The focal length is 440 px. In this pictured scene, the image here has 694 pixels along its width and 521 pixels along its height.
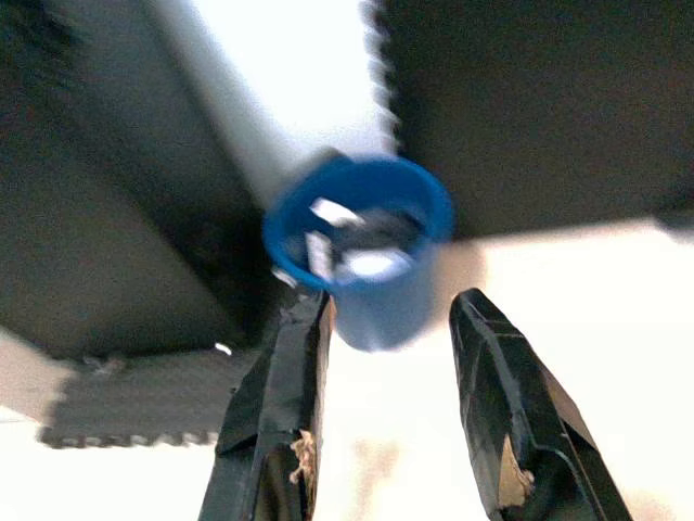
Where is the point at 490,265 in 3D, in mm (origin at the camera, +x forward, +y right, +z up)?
(969, 324, -19)

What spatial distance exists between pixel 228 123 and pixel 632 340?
0.95 meters

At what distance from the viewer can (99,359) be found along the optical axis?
100.3 centimetres

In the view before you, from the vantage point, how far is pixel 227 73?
2.978ft

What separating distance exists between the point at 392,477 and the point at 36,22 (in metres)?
0.84

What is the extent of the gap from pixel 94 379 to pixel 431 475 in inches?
30.83

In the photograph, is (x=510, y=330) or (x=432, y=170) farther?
(x=432, y=170)

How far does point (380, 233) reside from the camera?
832mm

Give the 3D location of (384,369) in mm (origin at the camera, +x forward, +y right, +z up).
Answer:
(892, 80, -230)

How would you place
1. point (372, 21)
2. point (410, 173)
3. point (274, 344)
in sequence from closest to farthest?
point (274, 344)
point (372, 21)
point (410, 173)

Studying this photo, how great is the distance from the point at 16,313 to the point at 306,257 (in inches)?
22.21

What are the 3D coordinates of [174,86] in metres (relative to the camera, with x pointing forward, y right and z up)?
(0.854, -0.336, 0.335)

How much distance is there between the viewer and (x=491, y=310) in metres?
0.09

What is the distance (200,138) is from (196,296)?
342mm

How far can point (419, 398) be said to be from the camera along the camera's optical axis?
842 millimetres

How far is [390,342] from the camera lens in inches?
35.62

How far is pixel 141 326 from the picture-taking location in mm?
887

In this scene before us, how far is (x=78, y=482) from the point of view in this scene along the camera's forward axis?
35.49 inches

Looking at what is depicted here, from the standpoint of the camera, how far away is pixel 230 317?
89.7cm

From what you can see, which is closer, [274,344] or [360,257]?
[274,344]

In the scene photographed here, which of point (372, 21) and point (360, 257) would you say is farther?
point (360, 257)

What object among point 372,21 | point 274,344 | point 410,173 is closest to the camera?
point 274,344

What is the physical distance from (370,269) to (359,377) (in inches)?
9.73
